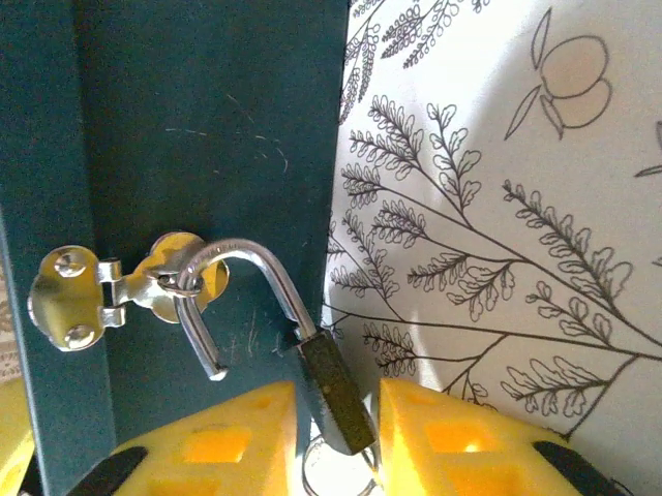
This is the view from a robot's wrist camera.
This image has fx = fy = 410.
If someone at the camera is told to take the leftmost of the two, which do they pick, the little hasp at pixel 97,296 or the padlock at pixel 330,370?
The little hasp

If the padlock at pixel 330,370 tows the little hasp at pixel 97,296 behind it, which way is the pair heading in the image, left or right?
Right

